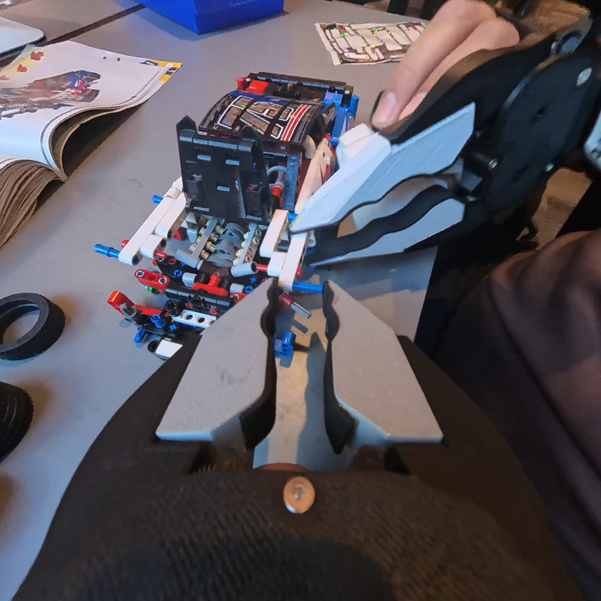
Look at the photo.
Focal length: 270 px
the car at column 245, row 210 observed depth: 6.5 in.
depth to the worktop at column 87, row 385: 6.4 in.
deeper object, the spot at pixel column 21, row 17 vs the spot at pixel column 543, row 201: The spot at pixel column 543, row 201.
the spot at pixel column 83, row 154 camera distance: 10.8 in.
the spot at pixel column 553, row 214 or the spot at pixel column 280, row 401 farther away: The spot at pixel column 553, row 214.
